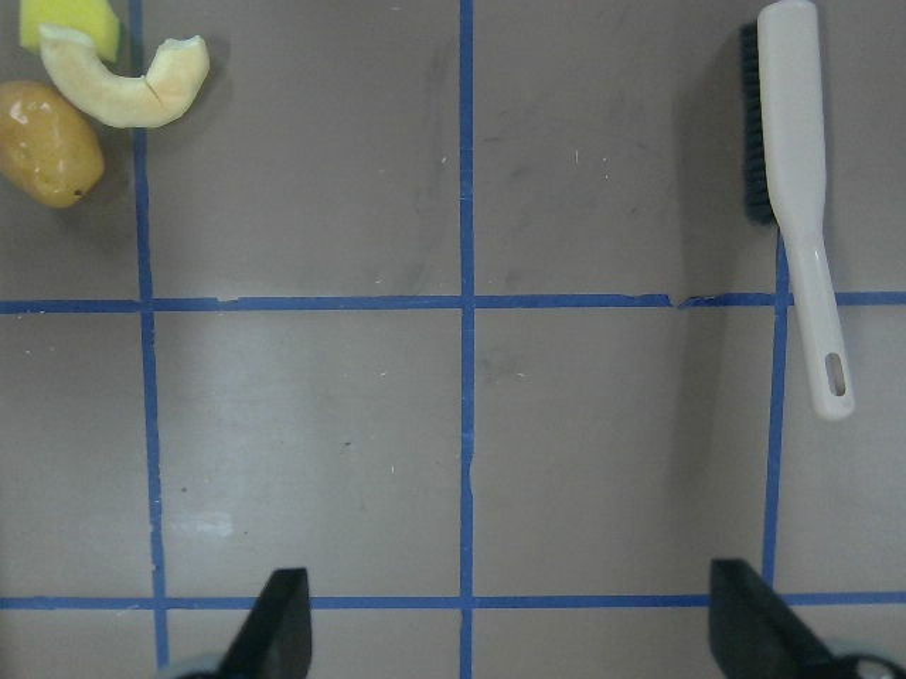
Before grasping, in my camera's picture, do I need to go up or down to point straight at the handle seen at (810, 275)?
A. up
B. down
A
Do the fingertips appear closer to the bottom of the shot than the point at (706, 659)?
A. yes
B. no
B
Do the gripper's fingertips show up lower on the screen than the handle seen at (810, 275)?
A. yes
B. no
A
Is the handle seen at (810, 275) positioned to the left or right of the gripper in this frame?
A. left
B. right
B
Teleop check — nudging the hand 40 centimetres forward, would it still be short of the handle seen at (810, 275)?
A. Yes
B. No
B
